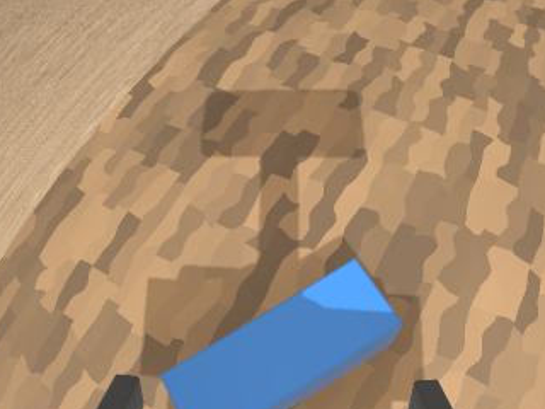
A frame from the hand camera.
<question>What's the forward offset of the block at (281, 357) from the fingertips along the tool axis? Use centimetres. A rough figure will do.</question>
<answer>2</answer>
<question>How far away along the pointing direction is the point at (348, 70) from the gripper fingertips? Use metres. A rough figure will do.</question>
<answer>0.14</answer>
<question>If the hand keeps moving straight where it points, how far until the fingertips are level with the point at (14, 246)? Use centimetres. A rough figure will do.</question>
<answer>10</answer>
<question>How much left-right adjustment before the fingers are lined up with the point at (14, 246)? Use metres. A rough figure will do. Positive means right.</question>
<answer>-0.14</answer>
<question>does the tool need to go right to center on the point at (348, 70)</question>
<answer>Yes</answer>
